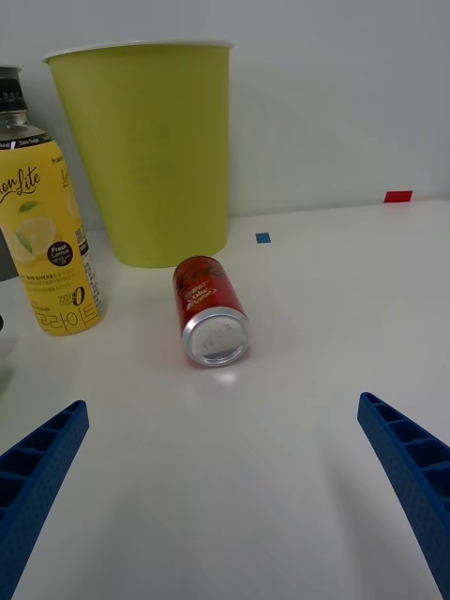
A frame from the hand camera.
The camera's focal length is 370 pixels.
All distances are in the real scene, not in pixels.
From point [99, 576] to point [380, 562] it is 129 mm.
The camera's distance to point [35, 304] comes out to 324 mm.
The actual distance between point [123, 477] and point [35, 304] is close to 185 mm.
The z-distance from the camera to point [99, 576] is 169 mm.
Point [274, 541] lies at a distance from point [314, 260] of about 326 mm.
Compared with point [274, 541], point [314, 260] is farther from the lens by 267 mm.
The camera's distance to point [380, 562] comes out to 165 mm.
